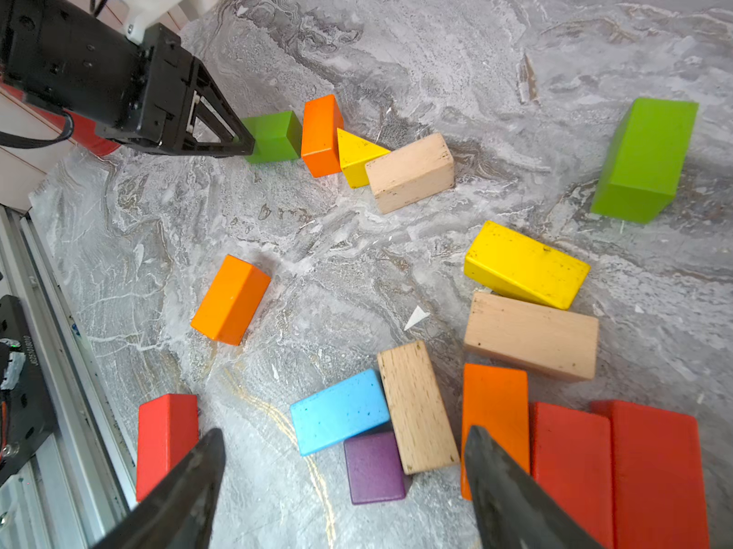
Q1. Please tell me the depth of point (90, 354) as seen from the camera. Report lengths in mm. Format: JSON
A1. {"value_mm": 296}

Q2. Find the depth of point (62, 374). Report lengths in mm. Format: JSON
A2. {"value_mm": 290}

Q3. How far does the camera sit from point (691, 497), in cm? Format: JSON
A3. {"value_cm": 13.4}

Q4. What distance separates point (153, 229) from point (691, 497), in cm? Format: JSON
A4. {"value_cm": 42.8}

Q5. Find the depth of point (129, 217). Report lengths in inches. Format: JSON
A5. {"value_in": 13.3}

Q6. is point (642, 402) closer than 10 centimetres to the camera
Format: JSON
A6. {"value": false}

